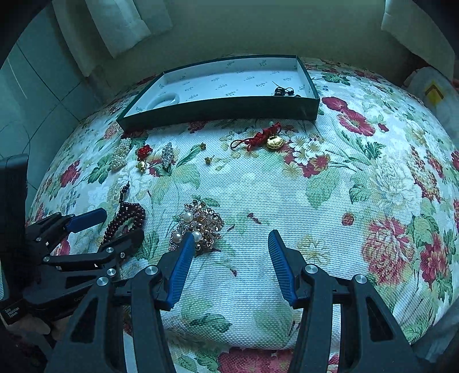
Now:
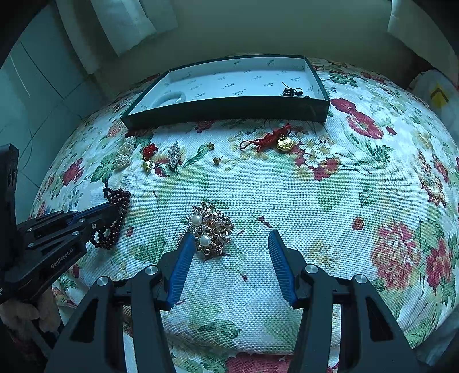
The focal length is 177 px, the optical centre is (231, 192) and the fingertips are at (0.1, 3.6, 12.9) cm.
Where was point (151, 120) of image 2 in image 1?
[146, 122]
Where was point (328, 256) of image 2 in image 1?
[317, 251]
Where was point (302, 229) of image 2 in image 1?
[291, 225]
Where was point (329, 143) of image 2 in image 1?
[319, 141]
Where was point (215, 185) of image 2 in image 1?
[206, 183]
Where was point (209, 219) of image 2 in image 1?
[200, 216]
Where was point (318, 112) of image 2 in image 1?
[308, 110]
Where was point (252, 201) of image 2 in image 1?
[241, 198]
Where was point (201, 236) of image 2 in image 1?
[192, 232]
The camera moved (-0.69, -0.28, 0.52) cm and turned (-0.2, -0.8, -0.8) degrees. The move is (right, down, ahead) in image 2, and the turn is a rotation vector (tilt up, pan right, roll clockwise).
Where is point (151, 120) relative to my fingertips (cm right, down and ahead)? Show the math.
Same point in image 1: (146, 122)
Lens distortion: too large to triangulate
Estimated depth ~ 24.7 cm
Right of the camera ~ -12.8 cm
Down from the camera ~ -11.5 cm
From the fingertips = (right, down, depth) - fingertips = (-12.8, -11.5, 24.7) - (0.1, 3.6, 12.9) = (-12.9, -15.1, 11.8) cm
Would closing now pinch that exact spot? no
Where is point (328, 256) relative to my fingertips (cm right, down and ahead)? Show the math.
Same point in image 1: (317, 251)
Lens distortion: too large to triangulate
Estimated depth ~ 12.0 cm
Right of the camera ~ 7.8 cm
Down from the camera ~ 5.2 cm
From the fingertips = (right, down, depth) - fingertips = (7.8, 5.2, 12.0) - (0.1, 3.6, 12.9) = (7.7, 1.6, -0.9) cm
Would closing now pinch that exact spot? no
